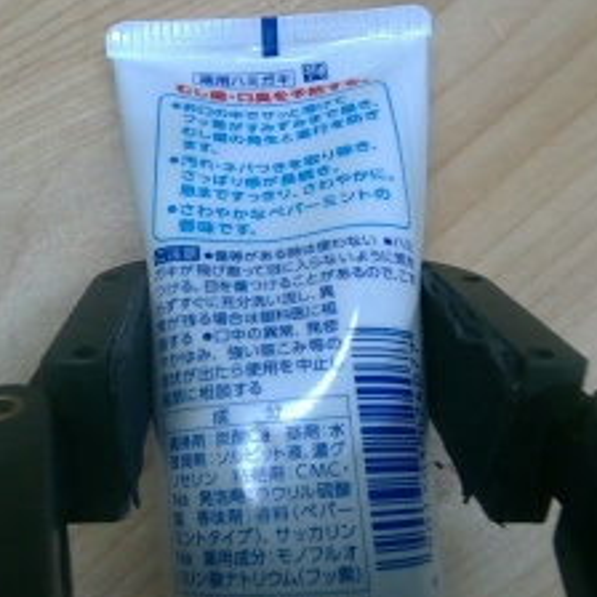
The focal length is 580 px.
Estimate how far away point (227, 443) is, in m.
0.082
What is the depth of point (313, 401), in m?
0.083
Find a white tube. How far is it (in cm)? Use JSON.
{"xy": [278, 302], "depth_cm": 8.7}
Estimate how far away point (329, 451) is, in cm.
8.1
